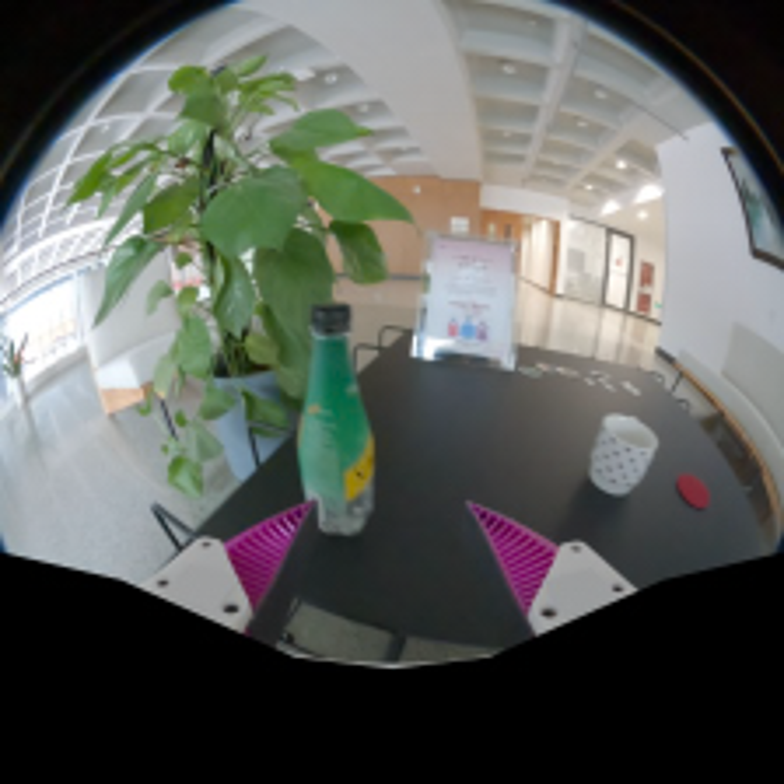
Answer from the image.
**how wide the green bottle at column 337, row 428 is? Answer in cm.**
4.9 centimetres

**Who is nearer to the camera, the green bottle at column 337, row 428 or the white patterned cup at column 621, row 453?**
The green bottle

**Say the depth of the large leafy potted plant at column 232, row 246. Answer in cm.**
35.5 centimetres

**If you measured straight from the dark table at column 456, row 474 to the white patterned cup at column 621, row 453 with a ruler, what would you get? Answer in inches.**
8.4 inches

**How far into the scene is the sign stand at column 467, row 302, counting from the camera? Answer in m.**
0.716 metres

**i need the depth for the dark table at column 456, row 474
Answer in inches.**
14.3 inches

